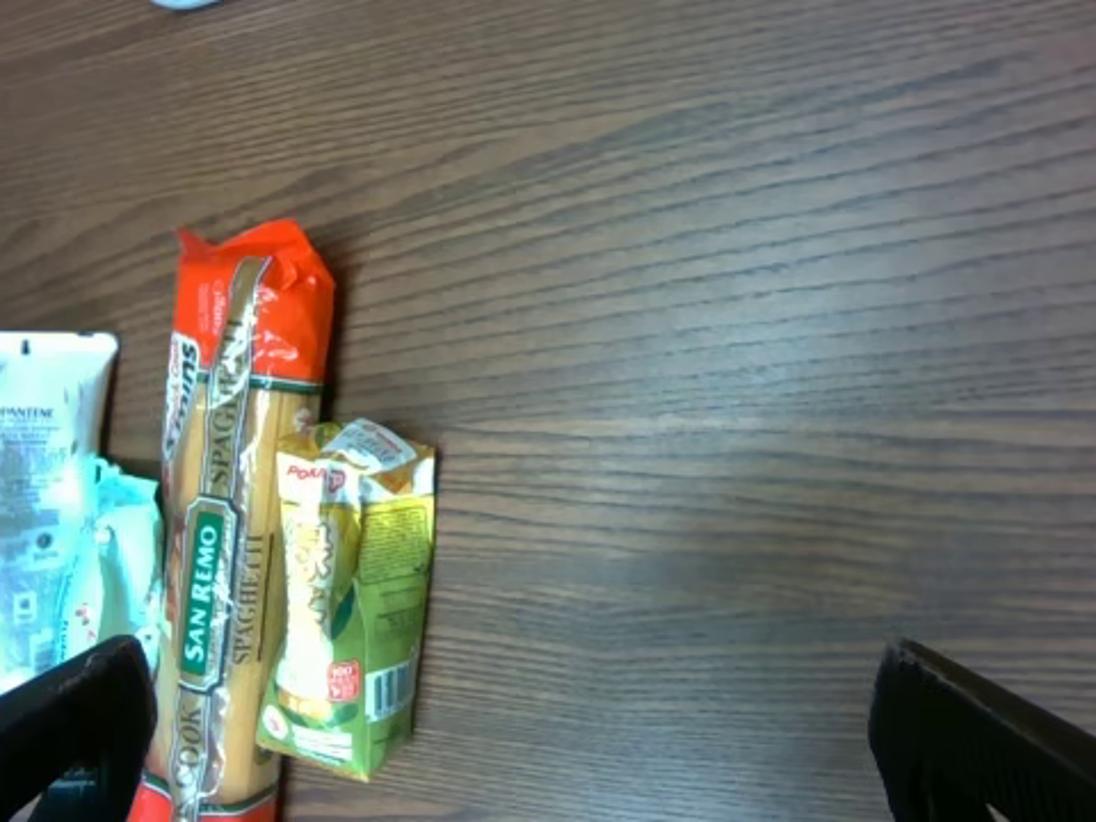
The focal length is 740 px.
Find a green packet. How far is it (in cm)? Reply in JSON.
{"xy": [357, 476], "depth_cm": 28.5}
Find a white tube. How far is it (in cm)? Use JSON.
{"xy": [26, 380], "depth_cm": 34.3}
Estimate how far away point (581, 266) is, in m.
0.30
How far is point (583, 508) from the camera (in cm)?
29.7
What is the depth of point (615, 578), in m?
0.29
